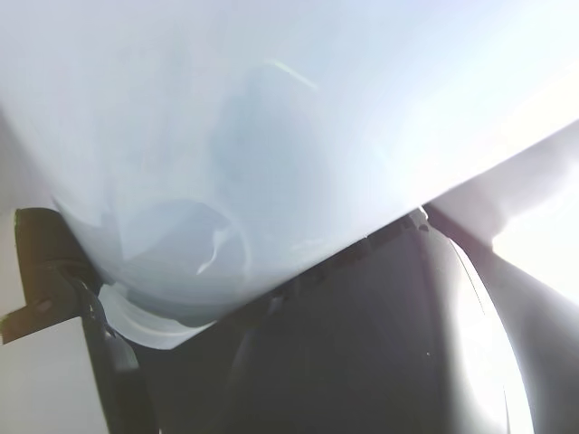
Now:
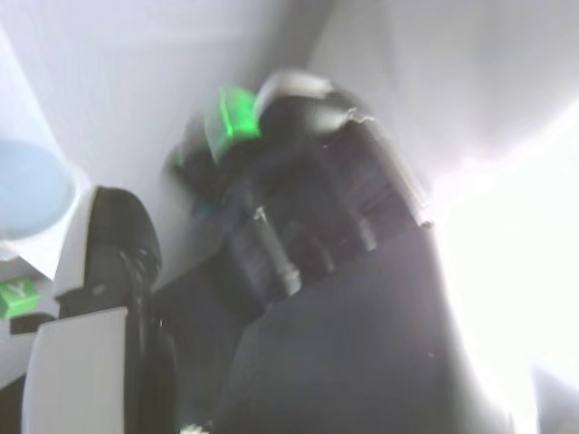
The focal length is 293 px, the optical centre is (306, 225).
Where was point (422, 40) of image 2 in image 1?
out of view
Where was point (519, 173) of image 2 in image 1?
out of view
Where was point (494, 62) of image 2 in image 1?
out of view
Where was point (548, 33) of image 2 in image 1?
out of view
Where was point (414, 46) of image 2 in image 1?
out of view
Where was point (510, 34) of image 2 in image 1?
out of view
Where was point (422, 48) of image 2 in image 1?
out of view
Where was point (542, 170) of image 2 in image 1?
out of view
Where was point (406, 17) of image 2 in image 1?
out of view
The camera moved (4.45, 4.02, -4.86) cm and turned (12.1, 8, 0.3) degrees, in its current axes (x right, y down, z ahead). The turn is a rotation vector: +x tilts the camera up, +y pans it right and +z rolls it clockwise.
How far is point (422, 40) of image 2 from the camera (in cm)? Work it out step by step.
In image 1: out of view, so can't triangulate
Estimated depth ≈ 28.8 cm
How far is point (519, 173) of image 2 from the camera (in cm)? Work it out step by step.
In image 1: out of view, so can't triangulate
Estimated depth ≈ 32.1 cm
